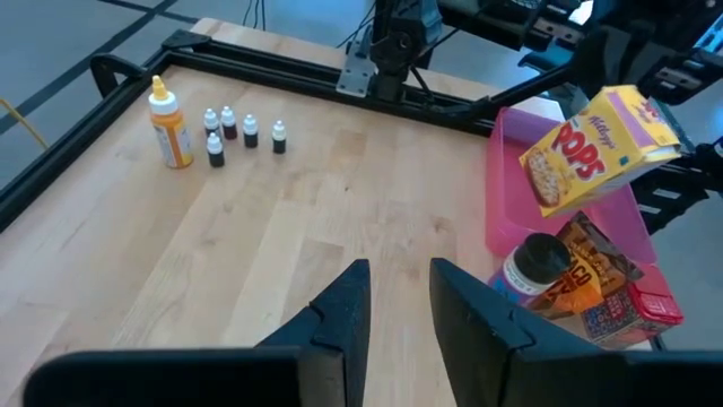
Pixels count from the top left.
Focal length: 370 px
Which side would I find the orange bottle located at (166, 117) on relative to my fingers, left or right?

left

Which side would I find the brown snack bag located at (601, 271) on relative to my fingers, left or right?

right

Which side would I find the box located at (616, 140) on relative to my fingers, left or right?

right

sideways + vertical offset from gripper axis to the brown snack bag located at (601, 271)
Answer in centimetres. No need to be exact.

right 22 centimetres / down 12 centimetres

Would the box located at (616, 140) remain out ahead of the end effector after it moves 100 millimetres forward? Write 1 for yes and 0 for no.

1

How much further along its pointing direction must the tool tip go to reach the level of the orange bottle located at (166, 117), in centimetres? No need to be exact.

32 centimetres

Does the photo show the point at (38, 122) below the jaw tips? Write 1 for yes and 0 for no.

0

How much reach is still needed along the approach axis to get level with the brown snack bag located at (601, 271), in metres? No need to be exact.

0.21 metres

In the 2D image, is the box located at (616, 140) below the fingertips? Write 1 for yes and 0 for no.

0

